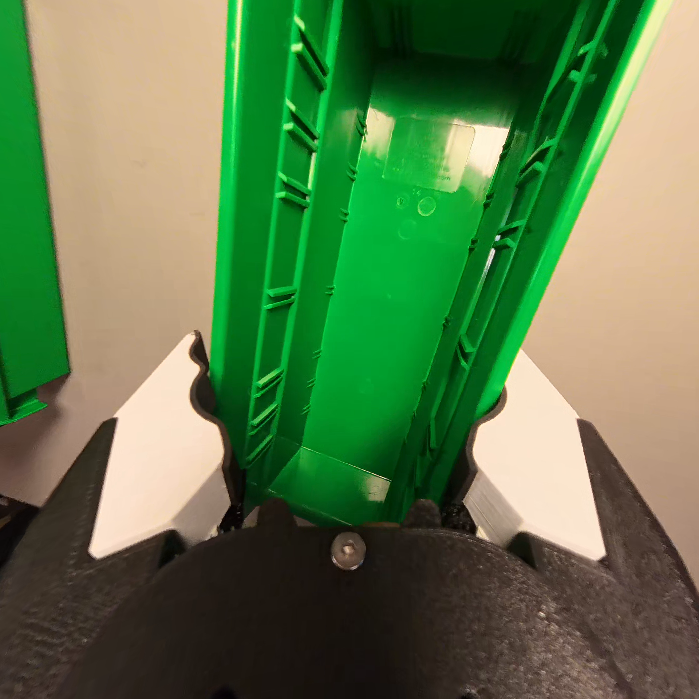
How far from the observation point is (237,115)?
9.0 centimetres

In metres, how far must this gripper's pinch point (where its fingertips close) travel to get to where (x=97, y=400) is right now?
0.27

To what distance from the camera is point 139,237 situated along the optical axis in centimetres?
21.5

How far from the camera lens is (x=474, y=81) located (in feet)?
0.47

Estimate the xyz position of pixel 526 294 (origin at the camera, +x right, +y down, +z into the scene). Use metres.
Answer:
(0.050, -0.016, 0.083)

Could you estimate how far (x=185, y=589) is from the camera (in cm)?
4.5

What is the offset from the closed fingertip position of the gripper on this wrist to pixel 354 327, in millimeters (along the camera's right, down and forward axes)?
(5, 0, 40)

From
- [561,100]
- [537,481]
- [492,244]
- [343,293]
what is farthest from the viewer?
[343,293]

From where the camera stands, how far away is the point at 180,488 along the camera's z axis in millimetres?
63

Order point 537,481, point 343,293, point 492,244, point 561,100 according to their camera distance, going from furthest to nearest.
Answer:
point 343,293, point 492,244, point 561,100, point 537,481

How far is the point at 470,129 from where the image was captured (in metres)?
0.15

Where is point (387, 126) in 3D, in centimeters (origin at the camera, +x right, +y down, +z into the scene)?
(2.1, -12.0, 15.7)

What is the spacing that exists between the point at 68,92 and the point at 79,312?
0.503 feet

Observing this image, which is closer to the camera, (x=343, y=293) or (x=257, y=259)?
(x=257, y=259)

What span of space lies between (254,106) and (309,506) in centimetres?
20.5

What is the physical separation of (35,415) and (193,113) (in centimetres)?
32.2

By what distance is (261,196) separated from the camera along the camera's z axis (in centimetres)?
10.8

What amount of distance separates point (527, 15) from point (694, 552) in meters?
0.34

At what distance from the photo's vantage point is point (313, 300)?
0.560ft

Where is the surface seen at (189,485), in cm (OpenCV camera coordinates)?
(-3.5, 3.0, 6.4)

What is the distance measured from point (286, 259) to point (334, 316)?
0.07 metres

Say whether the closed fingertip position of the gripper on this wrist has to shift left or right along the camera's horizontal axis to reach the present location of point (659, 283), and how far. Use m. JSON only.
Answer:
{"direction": "right", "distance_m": 0.176}

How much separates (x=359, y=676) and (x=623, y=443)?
9.47 inches

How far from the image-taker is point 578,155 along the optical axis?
0.245 ft

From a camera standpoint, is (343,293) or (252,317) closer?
(252,317)

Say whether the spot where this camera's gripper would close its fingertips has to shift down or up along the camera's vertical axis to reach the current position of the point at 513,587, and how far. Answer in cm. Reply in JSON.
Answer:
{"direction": "down", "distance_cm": 5.3}
